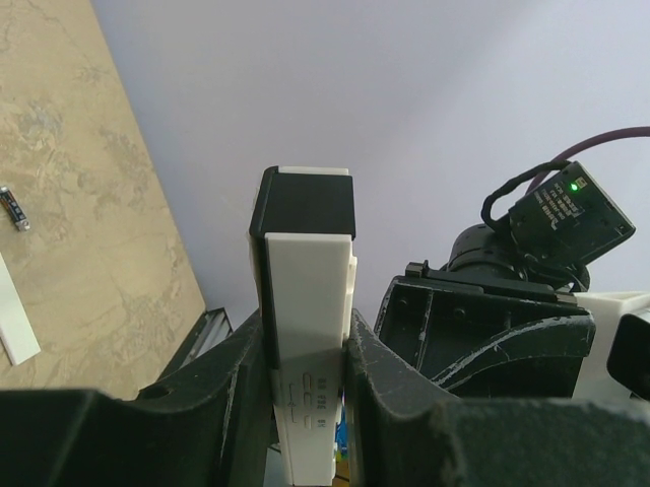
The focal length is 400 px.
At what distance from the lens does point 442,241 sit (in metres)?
0.756

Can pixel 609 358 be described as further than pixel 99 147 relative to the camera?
No

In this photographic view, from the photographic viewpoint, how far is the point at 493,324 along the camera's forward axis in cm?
20.2

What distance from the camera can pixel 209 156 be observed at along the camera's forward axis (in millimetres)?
707

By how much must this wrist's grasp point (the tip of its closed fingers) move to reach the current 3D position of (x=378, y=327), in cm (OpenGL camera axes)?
(3.3, -1.8, -5.9)

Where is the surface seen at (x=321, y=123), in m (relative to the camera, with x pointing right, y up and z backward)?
(-0.018, 0.216, -0.693)

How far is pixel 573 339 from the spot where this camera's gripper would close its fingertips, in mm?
126

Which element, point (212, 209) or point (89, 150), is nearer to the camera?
point (89, 150)

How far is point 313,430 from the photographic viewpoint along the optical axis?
0.143 meters

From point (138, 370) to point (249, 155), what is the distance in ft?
1.300

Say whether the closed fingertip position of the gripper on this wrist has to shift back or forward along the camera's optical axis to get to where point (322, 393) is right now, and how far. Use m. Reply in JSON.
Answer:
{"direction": "back", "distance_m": 0.023}

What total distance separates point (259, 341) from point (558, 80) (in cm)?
76.1

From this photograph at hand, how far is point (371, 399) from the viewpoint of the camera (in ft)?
0.216

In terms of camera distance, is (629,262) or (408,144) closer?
(408,144)

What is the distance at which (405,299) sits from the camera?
0.215 m

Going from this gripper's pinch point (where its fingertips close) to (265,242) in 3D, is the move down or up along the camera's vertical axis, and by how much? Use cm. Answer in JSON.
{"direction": "up", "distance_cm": 2.5}

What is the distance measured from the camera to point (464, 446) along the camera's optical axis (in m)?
0.031

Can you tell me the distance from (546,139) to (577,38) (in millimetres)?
165

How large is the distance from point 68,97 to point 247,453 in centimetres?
55.7

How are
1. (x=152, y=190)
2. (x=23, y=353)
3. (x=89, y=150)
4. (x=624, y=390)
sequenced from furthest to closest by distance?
(x=152, y=190), (x=89, y=150), (x=23, y=353), (x=624, y=390)

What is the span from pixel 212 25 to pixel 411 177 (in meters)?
0.424

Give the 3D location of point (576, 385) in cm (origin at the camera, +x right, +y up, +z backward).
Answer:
(13.1, -7.4, -20.9)

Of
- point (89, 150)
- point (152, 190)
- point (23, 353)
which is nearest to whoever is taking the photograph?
point (23, 353)

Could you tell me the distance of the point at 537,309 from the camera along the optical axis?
0.632ft

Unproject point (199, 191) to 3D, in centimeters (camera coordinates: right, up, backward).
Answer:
(-24.2, 10.1, -72.4)

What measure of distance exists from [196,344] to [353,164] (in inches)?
16.34

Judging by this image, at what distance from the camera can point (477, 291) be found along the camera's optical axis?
207 millimetres
